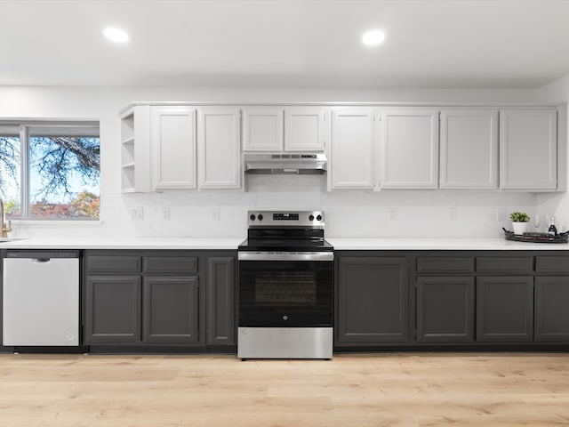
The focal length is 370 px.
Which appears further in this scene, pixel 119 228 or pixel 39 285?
pixel 119 228

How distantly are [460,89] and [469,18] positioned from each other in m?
1.49

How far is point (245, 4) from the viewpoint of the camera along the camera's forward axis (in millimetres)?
2246

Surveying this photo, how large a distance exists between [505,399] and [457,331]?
2.43ft

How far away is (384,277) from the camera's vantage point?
310 centimetres

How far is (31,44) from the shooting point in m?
2.83

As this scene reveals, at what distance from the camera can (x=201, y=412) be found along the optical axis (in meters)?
2.25

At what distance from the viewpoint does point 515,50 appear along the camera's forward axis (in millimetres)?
2881

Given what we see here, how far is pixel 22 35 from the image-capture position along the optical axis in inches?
105

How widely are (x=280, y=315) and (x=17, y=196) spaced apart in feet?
10.1

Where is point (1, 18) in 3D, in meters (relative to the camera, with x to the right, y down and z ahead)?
(-1.87, -1.29, 2.44)

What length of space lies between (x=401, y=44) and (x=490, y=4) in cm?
65

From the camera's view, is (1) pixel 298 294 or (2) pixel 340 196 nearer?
(1) pixel 298 294

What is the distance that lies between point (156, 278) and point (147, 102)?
63.7 inches

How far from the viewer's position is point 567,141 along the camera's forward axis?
3414 millimetres

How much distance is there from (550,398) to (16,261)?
412 cm

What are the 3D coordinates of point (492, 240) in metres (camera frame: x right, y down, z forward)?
(2.02, 0.26, 3.57)

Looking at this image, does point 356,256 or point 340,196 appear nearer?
point 356,256

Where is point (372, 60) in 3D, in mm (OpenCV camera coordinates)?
(729, -1276, 3072)

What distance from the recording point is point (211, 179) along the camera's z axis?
3.44 m

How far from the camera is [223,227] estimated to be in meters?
3.77
